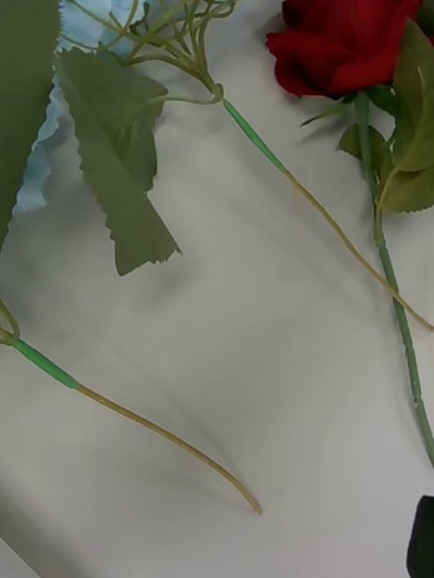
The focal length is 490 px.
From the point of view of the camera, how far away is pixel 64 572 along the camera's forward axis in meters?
0.239

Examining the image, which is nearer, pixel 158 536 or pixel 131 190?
pixel 131 190

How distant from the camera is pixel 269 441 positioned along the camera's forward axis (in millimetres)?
280

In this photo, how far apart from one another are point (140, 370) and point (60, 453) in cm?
5.4

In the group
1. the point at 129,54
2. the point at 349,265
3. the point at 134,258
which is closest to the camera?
the point at 134,258

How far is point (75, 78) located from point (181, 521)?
221 millimetres

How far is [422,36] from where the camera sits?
20.6 cm

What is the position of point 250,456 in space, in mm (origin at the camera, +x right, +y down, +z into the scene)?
(18, 92, 276)

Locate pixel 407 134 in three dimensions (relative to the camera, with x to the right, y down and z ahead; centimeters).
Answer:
(9.5, -7.7, 24.5)

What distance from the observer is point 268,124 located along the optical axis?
266mm

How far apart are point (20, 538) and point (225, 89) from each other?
0.244 m

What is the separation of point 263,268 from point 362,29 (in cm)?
12.5

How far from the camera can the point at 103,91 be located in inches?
7.83

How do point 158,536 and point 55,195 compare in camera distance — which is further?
point 158,536

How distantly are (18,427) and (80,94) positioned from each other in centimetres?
15.1

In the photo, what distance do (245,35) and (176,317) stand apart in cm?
15.4

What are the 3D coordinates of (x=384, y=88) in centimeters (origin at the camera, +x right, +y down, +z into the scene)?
(8.4, -10.1, 24.6)

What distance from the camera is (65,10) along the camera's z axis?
18.2cm

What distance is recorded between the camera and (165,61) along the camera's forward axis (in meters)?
0.235

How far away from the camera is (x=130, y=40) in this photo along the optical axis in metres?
0.209

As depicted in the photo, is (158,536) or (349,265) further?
(349,265)

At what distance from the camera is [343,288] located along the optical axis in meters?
0.293

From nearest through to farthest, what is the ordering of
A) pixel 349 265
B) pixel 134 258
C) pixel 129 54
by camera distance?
pixel 134 258 < pixel 129 54 < pixel 349 265
